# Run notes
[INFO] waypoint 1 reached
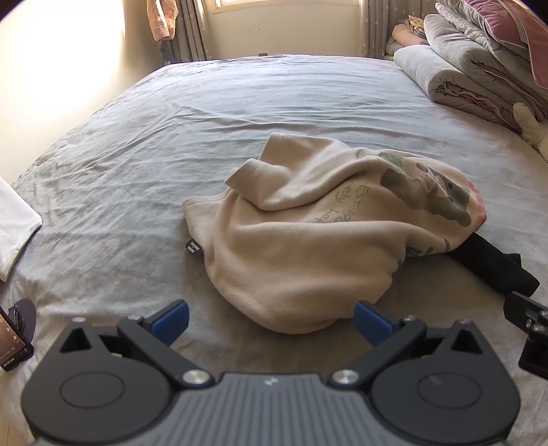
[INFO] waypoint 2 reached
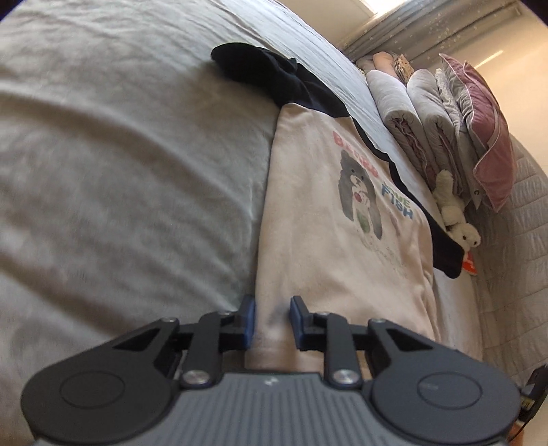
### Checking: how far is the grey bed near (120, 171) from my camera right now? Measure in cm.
12.6

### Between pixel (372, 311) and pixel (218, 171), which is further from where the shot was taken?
pixel (372, 311)

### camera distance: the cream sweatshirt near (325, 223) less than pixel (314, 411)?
No.

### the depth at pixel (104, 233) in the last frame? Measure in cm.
11.0

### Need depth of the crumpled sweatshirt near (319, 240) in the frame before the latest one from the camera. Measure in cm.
19.9

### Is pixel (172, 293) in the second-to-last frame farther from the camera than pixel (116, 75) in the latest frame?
Yes.

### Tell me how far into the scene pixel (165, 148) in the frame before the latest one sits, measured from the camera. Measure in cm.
45.3

